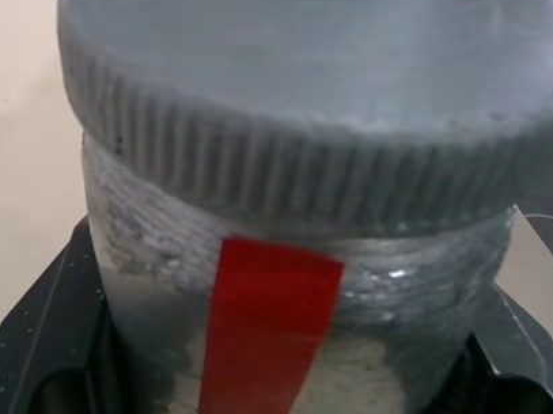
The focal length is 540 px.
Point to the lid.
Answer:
(324,41)

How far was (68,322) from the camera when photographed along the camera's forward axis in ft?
0.198

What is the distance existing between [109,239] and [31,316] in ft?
0.050

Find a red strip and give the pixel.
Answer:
(257, 367)

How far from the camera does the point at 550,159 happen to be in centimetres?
5.7

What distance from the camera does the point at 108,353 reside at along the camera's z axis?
6.2 cm

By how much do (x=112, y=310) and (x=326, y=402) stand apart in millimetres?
27

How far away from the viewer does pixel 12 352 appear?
58mm

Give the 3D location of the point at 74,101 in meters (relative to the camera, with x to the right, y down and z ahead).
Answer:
(-0.022, -0.011, 0.054)

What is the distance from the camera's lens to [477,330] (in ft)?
0.219

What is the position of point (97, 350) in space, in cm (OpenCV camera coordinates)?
(-2.0, 1.6, 5.9)

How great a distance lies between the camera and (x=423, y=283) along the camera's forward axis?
58 millimetres

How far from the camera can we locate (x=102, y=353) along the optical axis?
0.060 meters

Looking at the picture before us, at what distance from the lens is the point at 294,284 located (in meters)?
0.056
